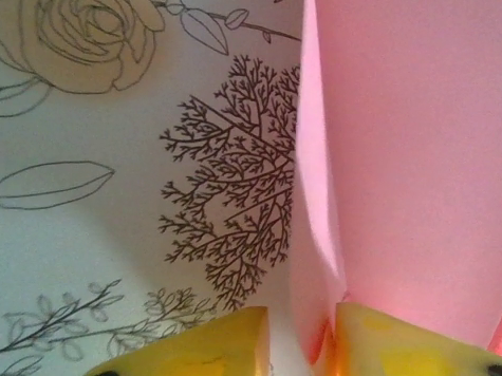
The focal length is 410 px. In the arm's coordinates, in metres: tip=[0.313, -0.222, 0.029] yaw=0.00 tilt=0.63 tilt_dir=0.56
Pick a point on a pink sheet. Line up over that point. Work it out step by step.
Pink sheet: at (468, 43)
Going straight down, the gripper lands at: (275, 303)
Gap right in the image ≈ 0.055 m
Gap up in the image ≈ 0.066 m
Image right, in the arm's axes = (cos(yaw), sin(yaw)) = (cos(0.00), sin(0.00)) = (1.000, 0.000)
Image up, in the arm's axes = (-sin(yaw), cos(yaw)) = (0.000, 1.000)
Move = gap right × image right + gap up × image up = 0.055 × (1.000, 0.000) + 0.066 × (0.000, 1.000) = (0.055, 0.066) m
Goal = tip + move = (0.313, -0.222) + (0.055, 0.066) = (0.368, -0.156) m
Distance to move = √(0.055² + 0.066²) = 0.086 m
Lined up to begin with (within 0.02 m)? 0.086 ≥ 0.02, so no
